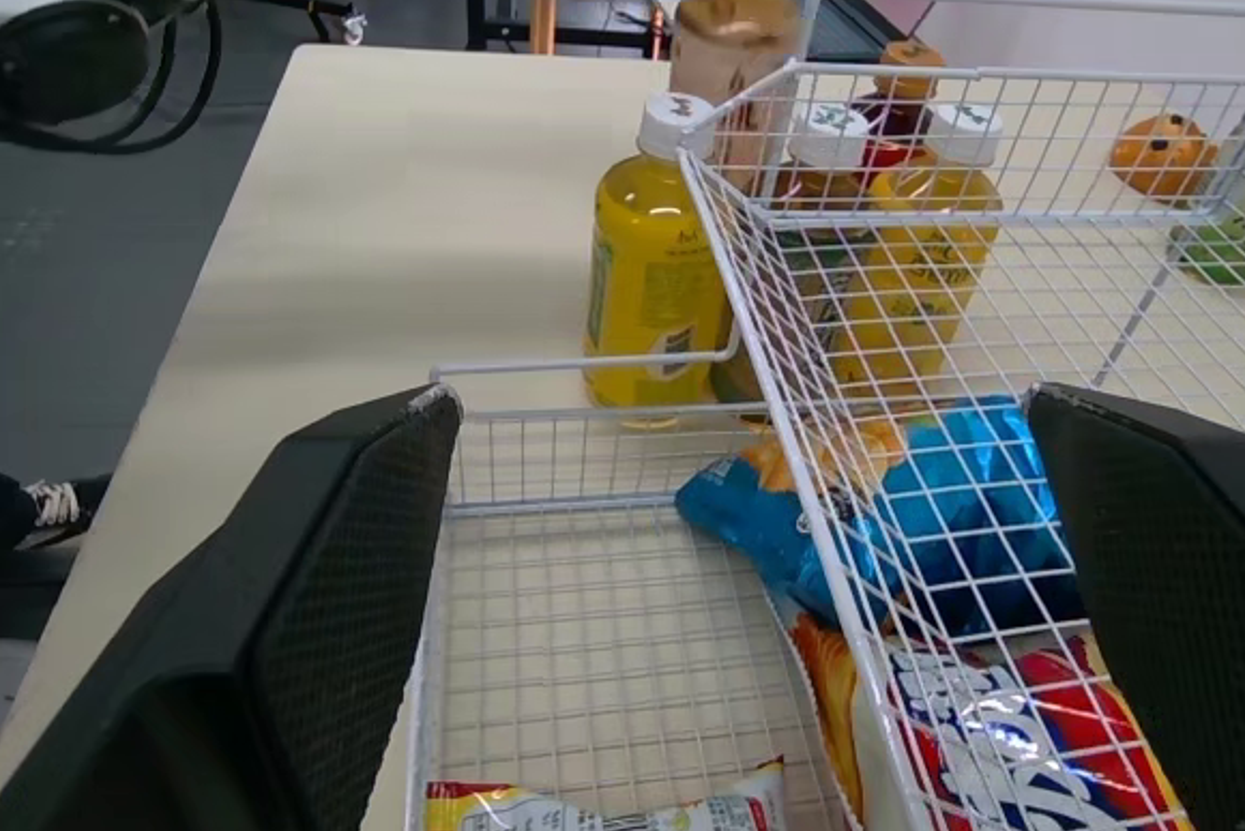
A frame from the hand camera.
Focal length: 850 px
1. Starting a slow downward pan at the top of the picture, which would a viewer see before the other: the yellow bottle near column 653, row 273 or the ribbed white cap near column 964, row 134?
the ribbed white cap
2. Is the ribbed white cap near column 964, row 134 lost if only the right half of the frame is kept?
no
